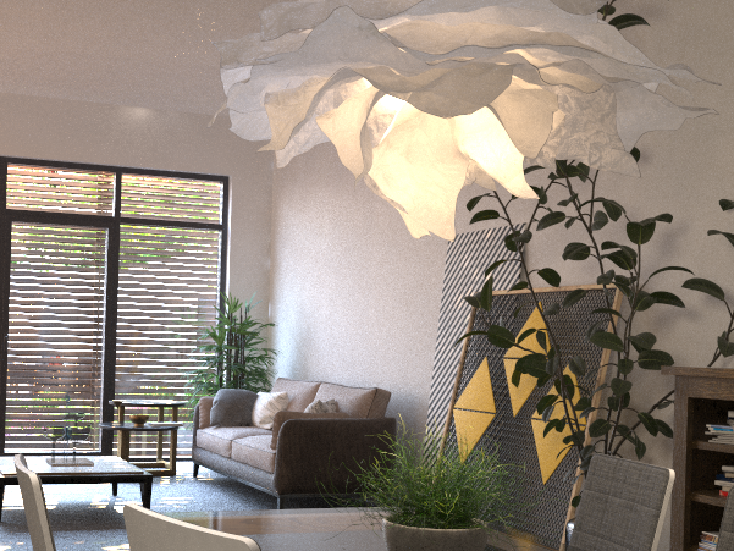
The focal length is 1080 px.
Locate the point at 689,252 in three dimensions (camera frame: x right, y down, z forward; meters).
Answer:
(1.60, -0.11, 5.54)

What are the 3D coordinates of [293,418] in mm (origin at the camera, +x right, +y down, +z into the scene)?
(-527, 1027, 7711)

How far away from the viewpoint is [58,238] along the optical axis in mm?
10372

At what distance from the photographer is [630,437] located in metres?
5.32

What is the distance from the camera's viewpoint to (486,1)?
2029 millimetres

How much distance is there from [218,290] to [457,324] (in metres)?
4.19

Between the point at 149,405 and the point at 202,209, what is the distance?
2.28 m

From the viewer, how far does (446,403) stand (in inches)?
291

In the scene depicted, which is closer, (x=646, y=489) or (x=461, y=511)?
(x=461, y=511)

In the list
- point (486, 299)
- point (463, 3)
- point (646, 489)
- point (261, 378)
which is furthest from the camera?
point (261, 378)

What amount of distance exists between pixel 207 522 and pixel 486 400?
401 centimetres

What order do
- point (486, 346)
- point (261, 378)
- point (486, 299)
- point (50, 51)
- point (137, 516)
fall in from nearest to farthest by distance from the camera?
point (137, 516), point (486, 299), point (486, 346), point (50, 51), point (261, 378)

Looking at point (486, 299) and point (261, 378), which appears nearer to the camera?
point (486, 299)

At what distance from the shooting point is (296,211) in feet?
34.5

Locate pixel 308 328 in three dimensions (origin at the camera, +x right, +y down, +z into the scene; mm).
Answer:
(-549, 491, 10067)

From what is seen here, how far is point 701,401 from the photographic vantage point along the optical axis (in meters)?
4.97

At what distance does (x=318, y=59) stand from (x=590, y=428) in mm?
3450

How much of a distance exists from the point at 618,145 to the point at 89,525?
5.29 metres

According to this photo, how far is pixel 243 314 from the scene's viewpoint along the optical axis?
11.0m

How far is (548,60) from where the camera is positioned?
2.42 m

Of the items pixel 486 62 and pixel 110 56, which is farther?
pixel 110 56

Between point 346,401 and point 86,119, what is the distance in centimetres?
420

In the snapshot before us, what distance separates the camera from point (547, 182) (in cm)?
669
